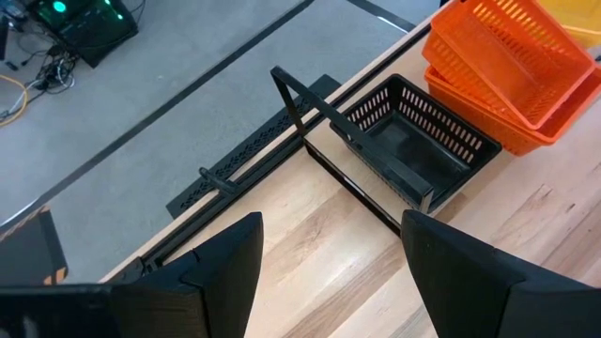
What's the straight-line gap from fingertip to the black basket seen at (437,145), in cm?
roughly 33.2 centimeters

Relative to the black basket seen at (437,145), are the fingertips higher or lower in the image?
lower

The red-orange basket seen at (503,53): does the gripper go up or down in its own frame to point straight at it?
up

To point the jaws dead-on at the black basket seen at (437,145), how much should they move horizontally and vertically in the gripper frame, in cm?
right: 16.2 centimeters, down: 4.6 centimeters

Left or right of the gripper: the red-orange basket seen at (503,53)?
right

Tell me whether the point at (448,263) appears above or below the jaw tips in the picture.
below

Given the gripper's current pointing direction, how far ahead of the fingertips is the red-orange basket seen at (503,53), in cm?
roughly 30.2 centimeters

